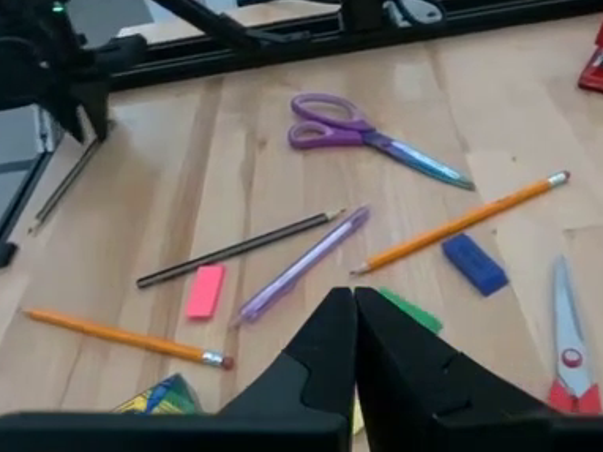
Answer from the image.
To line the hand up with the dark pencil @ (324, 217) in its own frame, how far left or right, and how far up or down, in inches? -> Move 0.3 in right and 3.4 in down.
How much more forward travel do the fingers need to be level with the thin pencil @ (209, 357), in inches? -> Roughly 7.4 in ahead of the tips.
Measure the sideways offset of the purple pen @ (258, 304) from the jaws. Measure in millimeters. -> Probably 41 mm left.
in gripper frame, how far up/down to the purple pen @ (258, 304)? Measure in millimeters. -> Shift 126 mm down.
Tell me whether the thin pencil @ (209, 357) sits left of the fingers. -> Yes
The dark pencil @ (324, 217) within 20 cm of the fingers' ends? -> No
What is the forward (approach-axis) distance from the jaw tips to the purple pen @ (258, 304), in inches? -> Around 8.6 in to go.
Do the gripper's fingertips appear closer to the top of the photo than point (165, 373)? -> Yes.
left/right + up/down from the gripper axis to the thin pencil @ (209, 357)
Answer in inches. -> Go 2.8 in left and 5.9 in down.
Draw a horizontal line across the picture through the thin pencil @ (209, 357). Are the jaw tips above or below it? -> In the picture, the jaw tips are above the thin pencil @ (209, 357).
